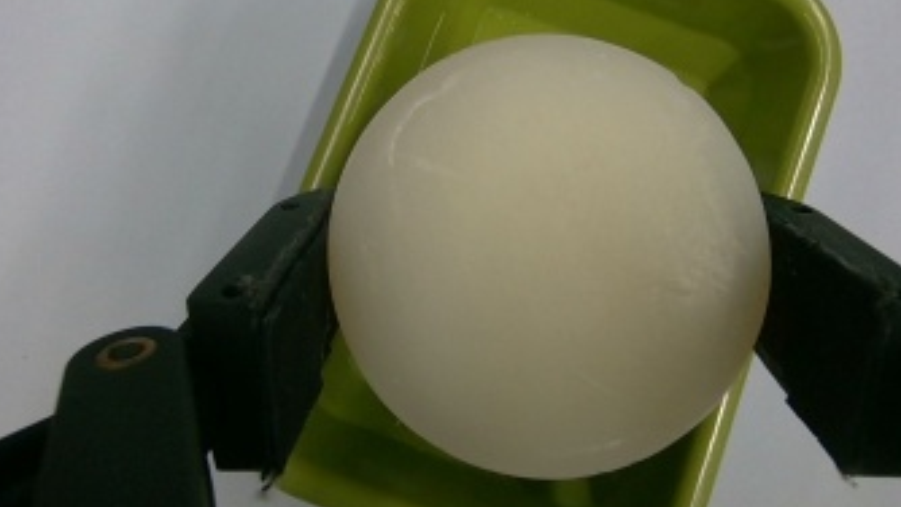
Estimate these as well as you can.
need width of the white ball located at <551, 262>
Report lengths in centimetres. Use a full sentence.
In reality, the white ball located at <551, 262> is 6.0 centimetres wide.
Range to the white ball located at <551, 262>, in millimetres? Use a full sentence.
Measured from the camera, the white ball located at <551, 262> is 76 millimetres away.
